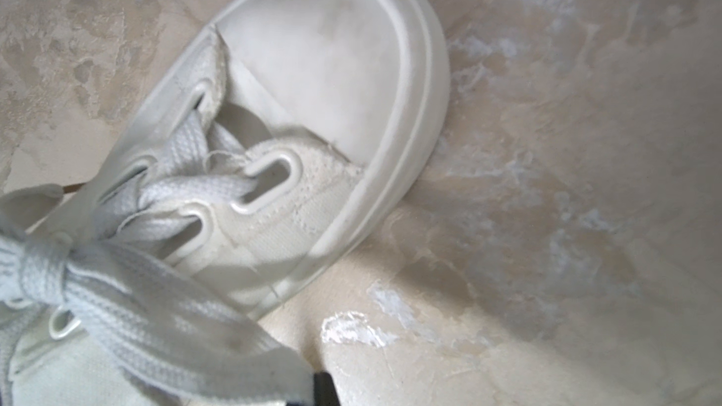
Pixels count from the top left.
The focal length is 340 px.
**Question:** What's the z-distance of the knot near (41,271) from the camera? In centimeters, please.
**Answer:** Around 8.5 centimeters.

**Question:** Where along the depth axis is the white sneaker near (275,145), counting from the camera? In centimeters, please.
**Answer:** Around 9.6 centimeters.

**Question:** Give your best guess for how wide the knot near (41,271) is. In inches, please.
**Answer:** Around 0.5 inches.

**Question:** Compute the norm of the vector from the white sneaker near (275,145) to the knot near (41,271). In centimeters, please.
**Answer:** Around 6.7 centimeters.

